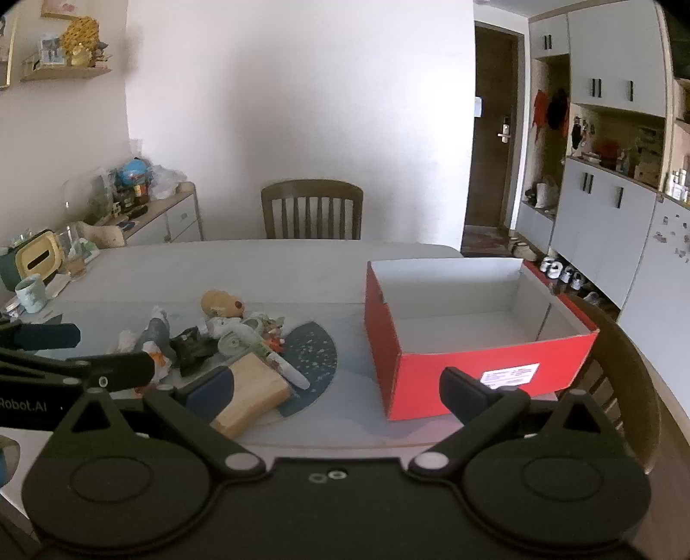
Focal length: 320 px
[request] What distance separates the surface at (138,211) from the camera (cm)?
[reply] approximately 103.1 cm
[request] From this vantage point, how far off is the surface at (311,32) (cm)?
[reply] approximately 100.3 cm
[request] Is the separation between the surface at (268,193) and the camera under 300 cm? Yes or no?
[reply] yes
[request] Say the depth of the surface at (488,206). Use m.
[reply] approximately 2.952 m
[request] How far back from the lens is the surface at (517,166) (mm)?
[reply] approximately 2588 mm
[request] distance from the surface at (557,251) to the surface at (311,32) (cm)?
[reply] approximately 236.2 cm
